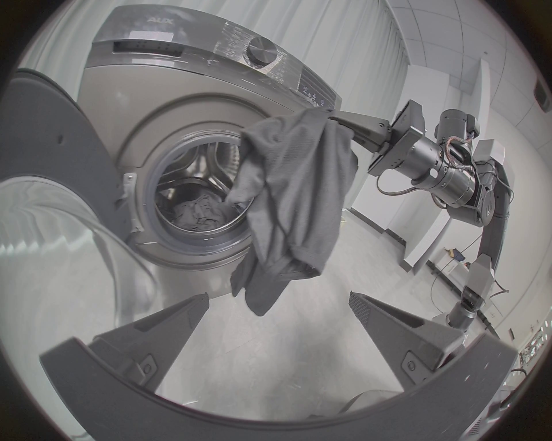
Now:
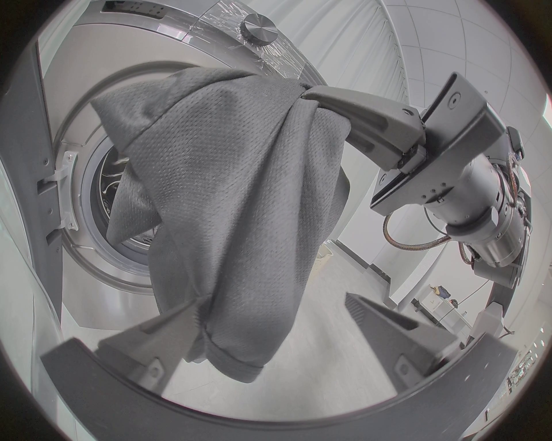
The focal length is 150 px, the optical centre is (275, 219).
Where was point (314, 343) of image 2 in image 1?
[336, 300]
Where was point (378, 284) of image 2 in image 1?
[394, 248]
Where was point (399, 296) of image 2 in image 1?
[414, 258]
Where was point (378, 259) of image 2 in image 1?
[392, 224]
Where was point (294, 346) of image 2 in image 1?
[319, 303]
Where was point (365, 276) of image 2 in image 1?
[381, 240]
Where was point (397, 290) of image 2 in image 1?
[412, 252]
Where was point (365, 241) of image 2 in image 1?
[379, 207]
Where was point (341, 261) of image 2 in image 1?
[356, 228]
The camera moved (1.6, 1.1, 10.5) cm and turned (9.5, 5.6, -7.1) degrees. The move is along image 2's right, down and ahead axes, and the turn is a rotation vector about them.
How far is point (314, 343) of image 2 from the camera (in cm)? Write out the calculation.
In image 1: (336, 300)
Lens distortion: too large to triangulate
Depth by eye ≈ 60.9 cm
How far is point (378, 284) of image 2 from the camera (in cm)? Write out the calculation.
In image 1: (394, 248)
Lens distortion: too large to triangulate
Depth by eye ≈ 174.8 cm
